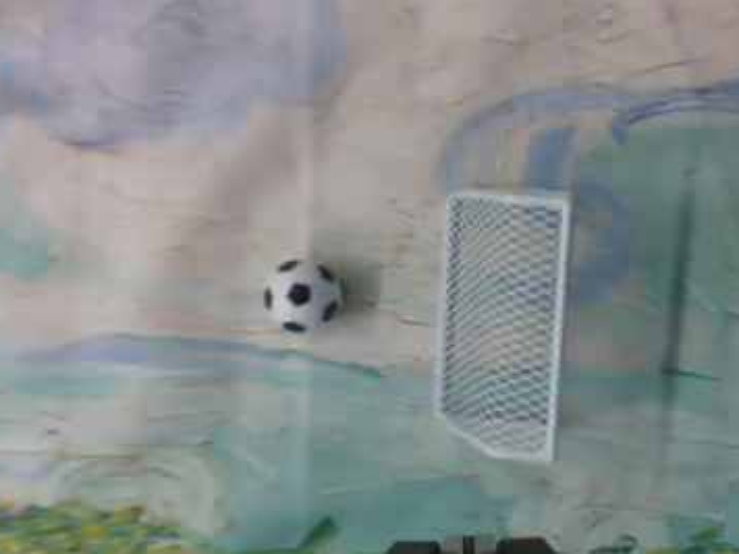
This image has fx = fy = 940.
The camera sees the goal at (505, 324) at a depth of forty-four centimetres.
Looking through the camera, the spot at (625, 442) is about forty-three centimetres away.
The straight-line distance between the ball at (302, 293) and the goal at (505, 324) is ten centimetres.
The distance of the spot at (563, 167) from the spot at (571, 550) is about eighteen centimetres.
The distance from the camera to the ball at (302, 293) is forty-three centimetres.
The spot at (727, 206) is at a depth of forty-one centimetres.
